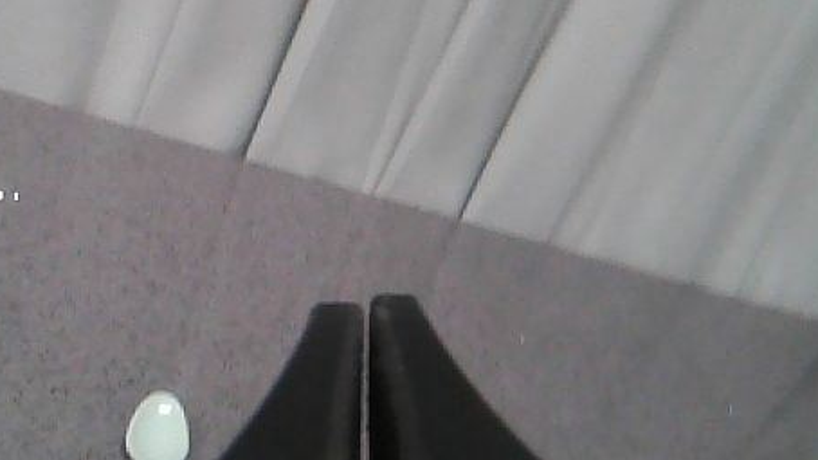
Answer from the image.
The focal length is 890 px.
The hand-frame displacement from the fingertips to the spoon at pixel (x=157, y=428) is ten centimetres to the left, twenty-five centimetres down and twenty-eight centimetres forward.
